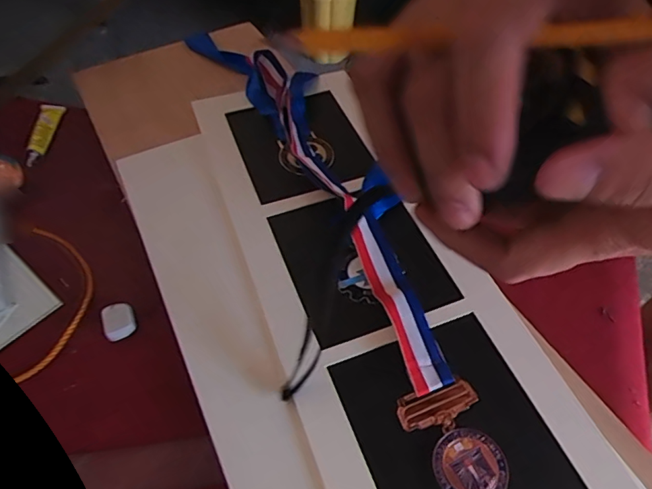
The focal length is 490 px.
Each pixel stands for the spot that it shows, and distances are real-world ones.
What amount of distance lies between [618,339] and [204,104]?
0.376 m

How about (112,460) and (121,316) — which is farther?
(121,316)

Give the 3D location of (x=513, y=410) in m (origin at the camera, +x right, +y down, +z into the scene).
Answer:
(0.122, 0.108, 0.322)

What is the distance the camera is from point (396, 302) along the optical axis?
31.8 centimetres

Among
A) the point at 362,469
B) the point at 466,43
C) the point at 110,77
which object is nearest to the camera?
the point at 466,43

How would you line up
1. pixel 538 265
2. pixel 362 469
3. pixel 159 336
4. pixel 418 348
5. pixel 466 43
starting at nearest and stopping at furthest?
pixel 466 43 < pixel 538 265 < pixel 362 469 < pixel 418 348 < pixel 159 336

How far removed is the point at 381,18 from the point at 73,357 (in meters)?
1.635

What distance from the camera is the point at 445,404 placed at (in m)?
0.287

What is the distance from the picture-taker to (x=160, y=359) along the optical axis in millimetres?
330

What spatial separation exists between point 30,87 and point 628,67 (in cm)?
57.7

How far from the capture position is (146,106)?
0.462 metres

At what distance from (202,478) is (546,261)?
22.1cm

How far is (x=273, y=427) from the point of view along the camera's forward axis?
319 mm

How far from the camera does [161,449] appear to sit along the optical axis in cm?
29.0

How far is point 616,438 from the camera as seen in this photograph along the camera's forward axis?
290 mm

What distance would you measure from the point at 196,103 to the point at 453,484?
14.49 inches

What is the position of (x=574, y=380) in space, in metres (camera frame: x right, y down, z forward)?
(0.153, 0.084, 0.304)

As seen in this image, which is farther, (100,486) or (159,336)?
(159,336)

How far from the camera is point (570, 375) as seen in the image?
0.306 metres

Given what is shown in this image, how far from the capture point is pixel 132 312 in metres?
0.339

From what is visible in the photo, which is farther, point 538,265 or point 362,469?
point 362,469

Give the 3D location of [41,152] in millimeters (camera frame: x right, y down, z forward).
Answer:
(-249, -81, 432)

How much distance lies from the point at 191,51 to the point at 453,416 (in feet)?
1.425
